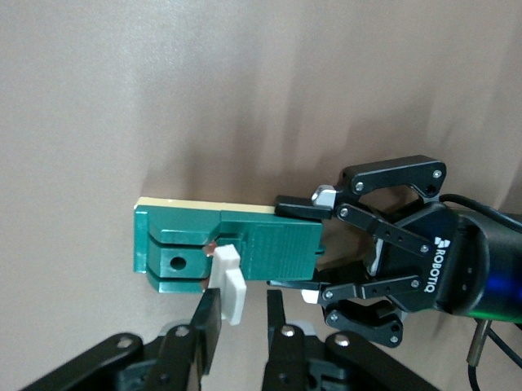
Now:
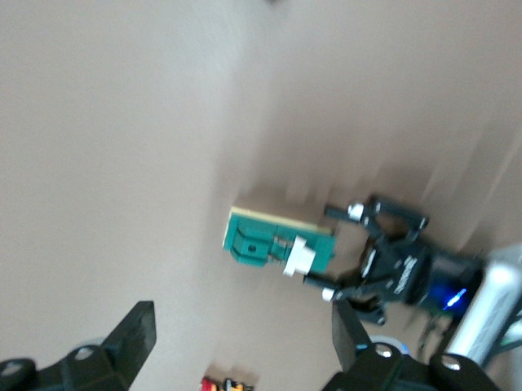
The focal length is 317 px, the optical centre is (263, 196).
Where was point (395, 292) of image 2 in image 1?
[426, 292]
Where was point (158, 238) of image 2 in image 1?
[21, 271]
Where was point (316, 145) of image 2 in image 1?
[263, 71]
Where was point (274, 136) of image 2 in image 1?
[189, 62]
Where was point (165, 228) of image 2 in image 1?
[31, 252]
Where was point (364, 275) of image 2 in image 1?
[372, 272]
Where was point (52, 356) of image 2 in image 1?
out of view
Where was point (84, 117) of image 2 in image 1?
out of view
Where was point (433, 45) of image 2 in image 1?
out of view
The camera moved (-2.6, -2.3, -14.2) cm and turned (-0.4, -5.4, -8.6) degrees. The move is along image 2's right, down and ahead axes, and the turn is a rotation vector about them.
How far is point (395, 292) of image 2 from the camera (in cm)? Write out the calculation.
In image 1: (426, 292)
Lens distortion: small
With the camera's turn undone = (426, 292) rotated by (0.4, 5.4, 8.6) degrees = (448, 321)
Shift in x = 448 − 395 = 53 px
Pixels from centre = 448 − 263 = 185 px
Depth = (focal length × move right − pixels from centre × move ahead) ÷ shift = (317 × (-2.6) − 185 × (-14.2)) ÷ 53 = (-824.2 − (-2627)) ÷ 53 = 1802.8 ÷ 53 = 34.0 cm
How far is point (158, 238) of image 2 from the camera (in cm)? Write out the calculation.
In image 1: (21, 271)
Lens distortion: small
With the camera's turn undone = (21, 271) rotated by (0.4, 5.4, 8.6) degrees = (58, 231)
Shift in x = 58 − 158 = -100 px
Pixels from centre = 58 − 263 = -205 px
Depth = (focal length × move right − pixels from centre × move ahead) ÷ shift = (317 × (-2.6) − (-205) × (-14.2)) ÷ (-100) = (-824.2 − 2911) ÷ (-100) = -3735.2 ÷ (-100) = 37.4 cm
